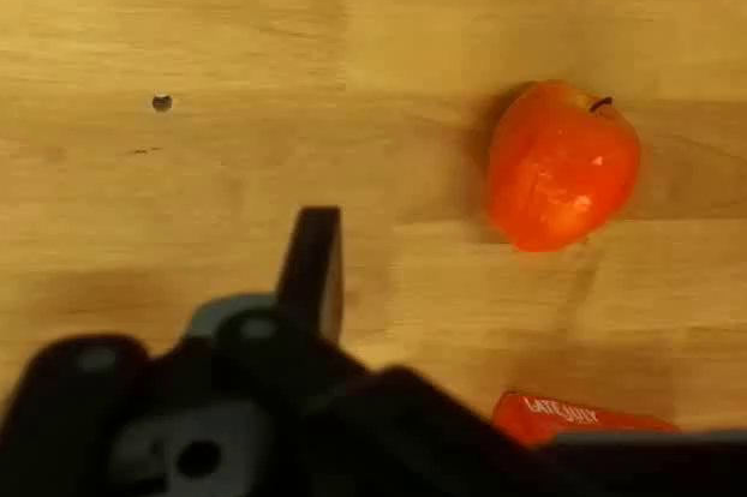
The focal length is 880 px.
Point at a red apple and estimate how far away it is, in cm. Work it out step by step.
Position in the image: (554, 180)
Edges: (563, 81), (563, 249)
Size in pixels = 249 - 81 = 168 px
Actual size ≈ 8.5 cm
Depth = focal length * actual size / size in pixels = 880 * 8.5 / 168 = 44.5 cm
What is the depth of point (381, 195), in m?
0.47
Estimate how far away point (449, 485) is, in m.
0.08
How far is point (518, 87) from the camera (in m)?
0.47
